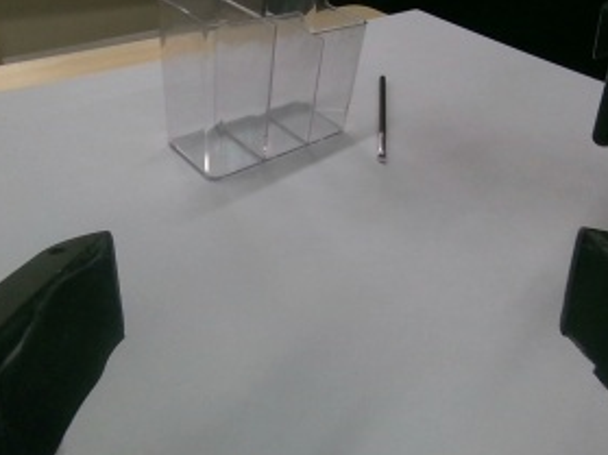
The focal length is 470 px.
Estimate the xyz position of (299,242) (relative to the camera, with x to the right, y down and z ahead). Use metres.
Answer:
(-0.003, 0.009, 0.271)

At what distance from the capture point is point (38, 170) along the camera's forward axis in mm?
288

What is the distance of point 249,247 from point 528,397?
15.4cm

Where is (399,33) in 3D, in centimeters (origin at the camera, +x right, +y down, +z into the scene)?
(11.4, -23.1, 55.8)

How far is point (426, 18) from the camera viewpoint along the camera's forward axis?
24.30 inches

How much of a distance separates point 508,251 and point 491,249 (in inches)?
0.41

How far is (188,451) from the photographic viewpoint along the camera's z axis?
17.8 cm

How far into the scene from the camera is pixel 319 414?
0.196 metres

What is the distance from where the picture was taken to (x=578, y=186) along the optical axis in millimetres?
354

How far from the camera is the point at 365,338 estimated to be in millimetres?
227

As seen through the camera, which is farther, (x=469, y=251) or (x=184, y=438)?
(x=469, y=251)

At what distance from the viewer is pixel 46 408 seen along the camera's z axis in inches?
2.61

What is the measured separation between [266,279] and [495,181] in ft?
0.644

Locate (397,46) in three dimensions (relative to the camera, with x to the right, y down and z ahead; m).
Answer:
(0.104, -0.202, 0.525)

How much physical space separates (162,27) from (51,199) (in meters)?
0.120

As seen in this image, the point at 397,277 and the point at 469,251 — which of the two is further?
the point at 469,251

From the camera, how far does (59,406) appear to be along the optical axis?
0.069 metres

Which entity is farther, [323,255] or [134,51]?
[134,51]

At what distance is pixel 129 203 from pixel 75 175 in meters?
0.046

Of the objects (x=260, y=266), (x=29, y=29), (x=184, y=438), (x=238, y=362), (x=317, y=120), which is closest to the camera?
(x=184, y=438)

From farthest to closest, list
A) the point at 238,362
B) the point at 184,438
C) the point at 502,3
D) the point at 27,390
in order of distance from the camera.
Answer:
1. the point at 502,3
2. the point at 238,362
3. the point at 184,438
4. the point at 27,390

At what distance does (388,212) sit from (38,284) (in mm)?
252

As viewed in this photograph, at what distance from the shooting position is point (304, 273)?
25.3 cm
